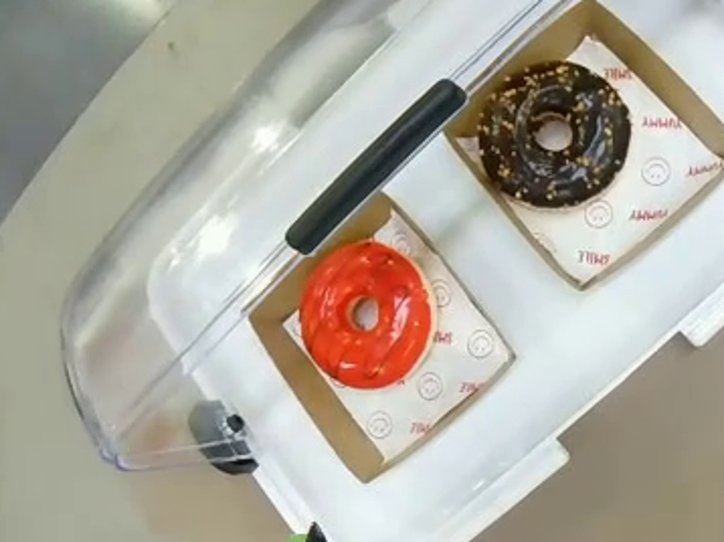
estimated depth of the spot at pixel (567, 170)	0.426m
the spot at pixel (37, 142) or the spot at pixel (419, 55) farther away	The spot at pixel (37, 142)
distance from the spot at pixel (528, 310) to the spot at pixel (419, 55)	0.201m
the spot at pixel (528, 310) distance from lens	0.448m
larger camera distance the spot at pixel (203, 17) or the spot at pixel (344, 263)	The spot at pixel (203, 17)
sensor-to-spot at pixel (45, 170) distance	1.913m
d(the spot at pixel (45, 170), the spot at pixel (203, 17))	0.620m
